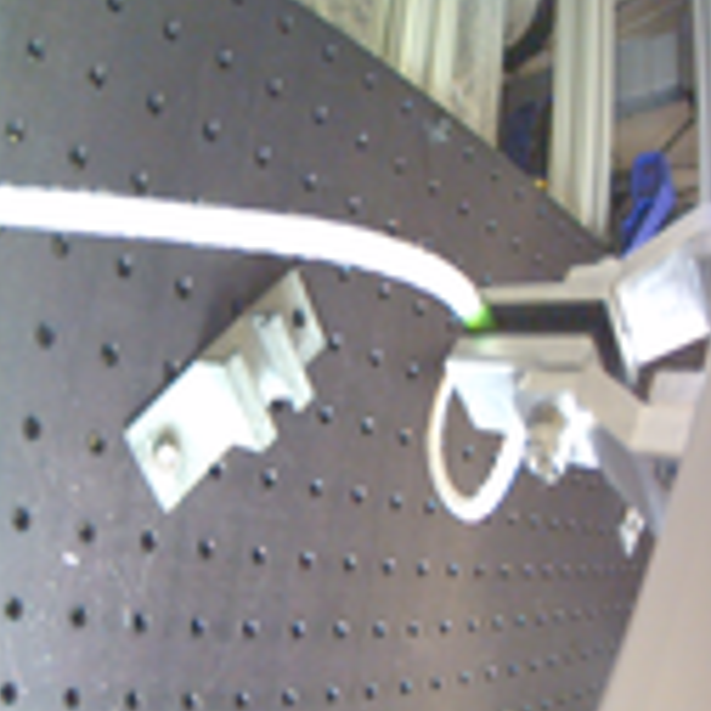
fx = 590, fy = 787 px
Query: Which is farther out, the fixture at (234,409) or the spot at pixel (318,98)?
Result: The spot at pixel (318,98)
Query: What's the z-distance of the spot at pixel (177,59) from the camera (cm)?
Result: About 21.7 centimeters
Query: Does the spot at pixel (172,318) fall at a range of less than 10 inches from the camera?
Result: Yep
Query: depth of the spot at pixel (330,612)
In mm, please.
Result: About 266 millimeters
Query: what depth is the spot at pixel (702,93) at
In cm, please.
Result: About 69.7 centimeters
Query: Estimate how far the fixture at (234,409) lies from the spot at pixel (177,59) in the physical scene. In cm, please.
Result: About 10.6 centimeters
